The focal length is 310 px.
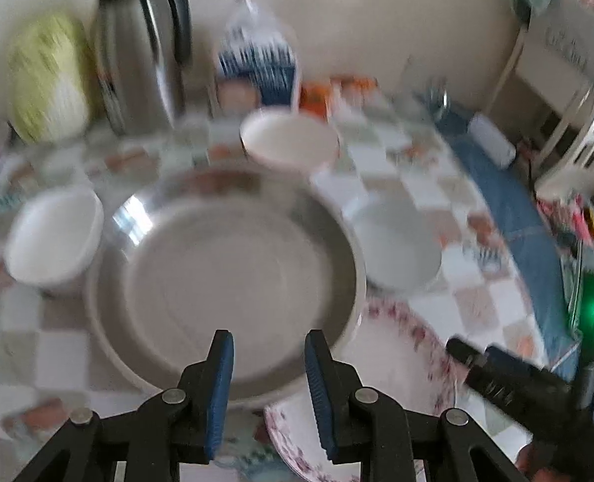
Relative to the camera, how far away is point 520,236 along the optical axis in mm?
416

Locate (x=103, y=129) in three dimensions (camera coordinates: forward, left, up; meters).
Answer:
(0.404, 0.311, 0.191)

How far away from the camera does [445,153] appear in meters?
0.49

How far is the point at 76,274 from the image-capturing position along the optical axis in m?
0.21

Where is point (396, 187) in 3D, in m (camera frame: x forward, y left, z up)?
(0.413, -0.142, 0.076)

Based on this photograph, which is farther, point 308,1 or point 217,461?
point 308,1

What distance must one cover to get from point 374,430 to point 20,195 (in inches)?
19.89

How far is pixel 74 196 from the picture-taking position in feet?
0.84

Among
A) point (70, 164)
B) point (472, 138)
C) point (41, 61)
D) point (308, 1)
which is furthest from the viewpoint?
point (472, 138)

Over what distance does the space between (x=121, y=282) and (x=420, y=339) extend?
0.29 meters

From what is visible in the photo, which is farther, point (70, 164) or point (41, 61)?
point (70, 164)

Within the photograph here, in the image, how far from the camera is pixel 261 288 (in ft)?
0.89

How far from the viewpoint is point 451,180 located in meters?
0.45

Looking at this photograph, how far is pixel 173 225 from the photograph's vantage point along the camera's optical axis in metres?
0.29

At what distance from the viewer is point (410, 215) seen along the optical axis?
1.063 ft

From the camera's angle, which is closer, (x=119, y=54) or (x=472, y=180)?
(x=119, y=54)

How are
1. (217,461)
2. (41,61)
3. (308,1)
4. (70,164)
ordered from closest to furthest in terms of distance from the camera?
(217,461), (41,61), (70,164), (308,1)

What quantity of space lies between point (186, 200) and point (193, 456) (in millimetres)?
272

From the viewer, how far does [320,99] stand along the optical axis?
44.7cm

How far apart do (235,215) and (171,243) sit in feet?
0.23

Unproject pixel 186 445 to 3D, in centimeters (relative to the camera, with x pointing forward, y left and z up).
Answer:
(5.8, 2.6, -5.0)

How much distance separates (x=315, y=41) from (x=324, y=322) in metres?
0.50

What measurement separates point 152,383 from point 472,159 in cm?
59.8
